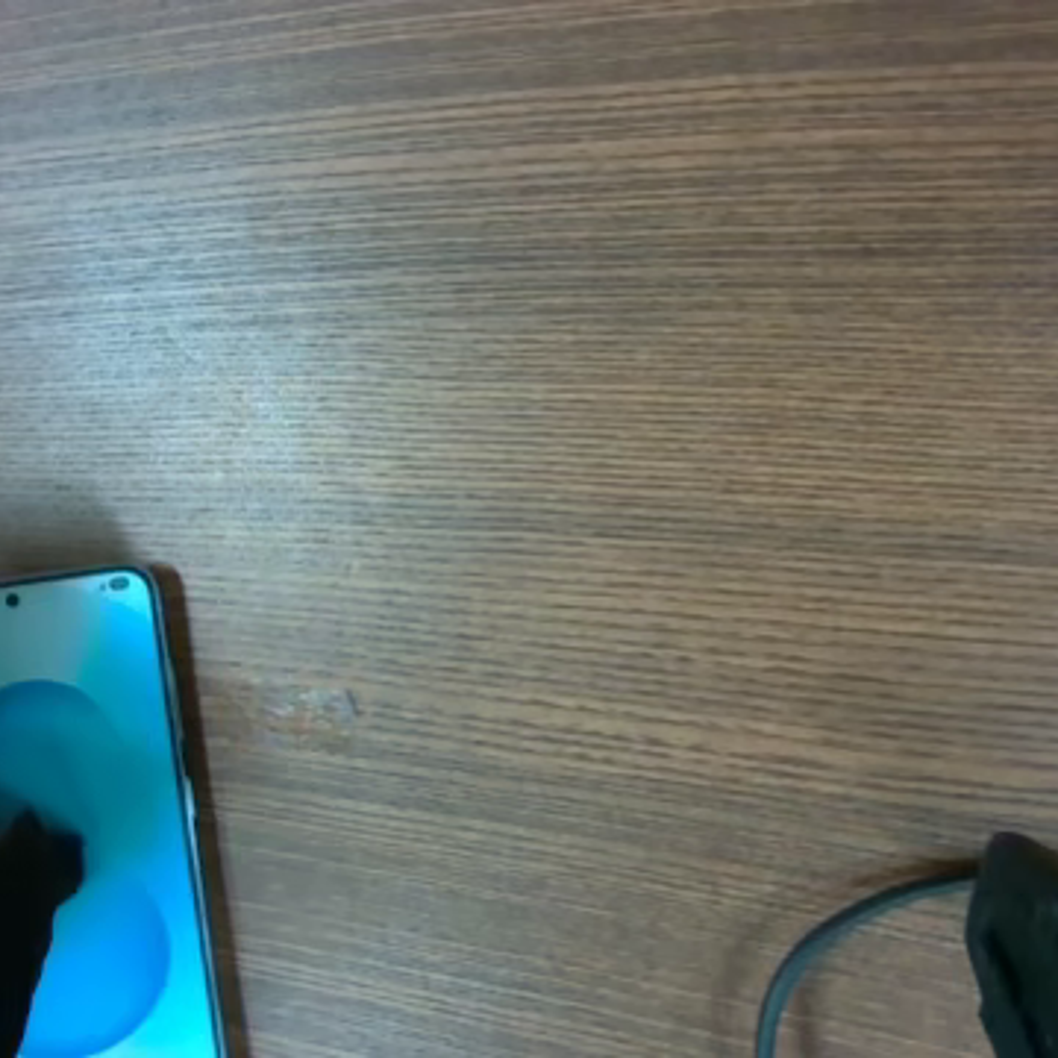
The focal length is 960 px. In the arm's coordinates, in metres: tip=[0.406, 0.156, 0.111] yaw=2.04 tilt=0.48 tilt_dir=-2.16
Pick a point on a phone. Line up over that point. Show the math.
Phone: at (24, 686)
Going straight down, the gripper lands at: (653, 679)
Gap right in the picture ≈ -0.154 m
Gap up in the picture ≈ -0.007 m
Picture right, in the arm's axes = (cos(yaw), sin(yaw)) = (cos(2.04), sin(2.04)) = (-0.452, 0.892)
Picture up, in the arm's axes = (-sin(yaw), cos(yaw)) = (-0.892, -0.452)
Move = gap right × picture right + gap up × picture up = -0.154 × (-0.452, 0.892) + (-0.007) × (-0.892, -0.452) = (0.076, -0.134) m
Target = tip + move = (0.406, 0.156) + (0.076, -0.134) = (0.482, 0.022) m
Distance to move = √(0.076² + (-0.134)²) = 0.154 m
Lined up already (within 0.02 m)? 0.154 ≥ 0.02, so no
